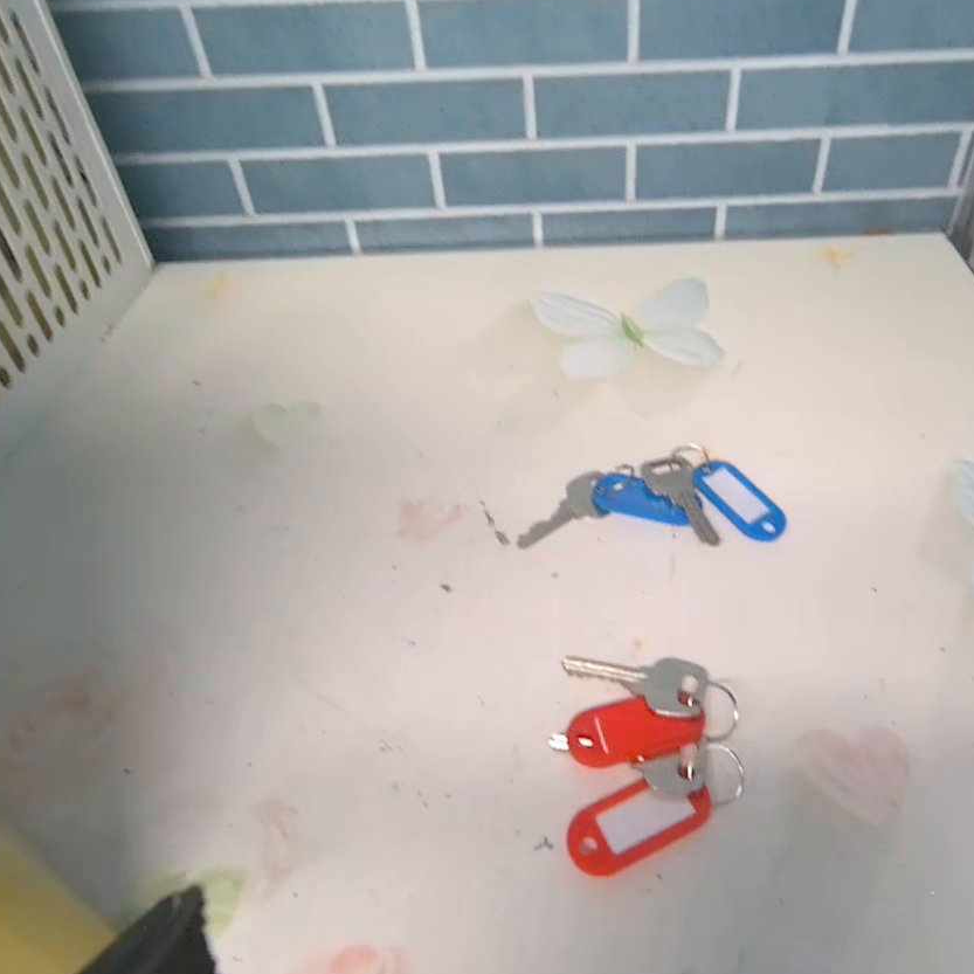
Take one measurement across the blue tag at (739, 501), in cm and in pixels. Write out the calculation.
Physical span ~ 4.7 cm
Opposite edges: (702, 467), (778, 537)
Span in the image = sqrt((778 - 702)**2 + (537 - 467)**2) = 103 px
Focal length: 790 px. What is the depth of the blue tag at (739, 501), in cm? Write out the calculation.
Depth = focal length * physical span / span in the image = 790 * 4.7 / 103 = 36.0 cm
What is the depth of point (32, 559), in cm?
33.6
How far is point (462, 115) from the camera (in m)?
0.49
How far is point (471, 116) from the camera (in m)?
0.49
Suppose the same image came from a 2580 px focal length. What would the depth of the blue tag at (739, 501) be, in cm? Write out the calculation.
Depth = focal length * physical span / span in the image = 2580 * 4.7 / 103 = 117.7 cm
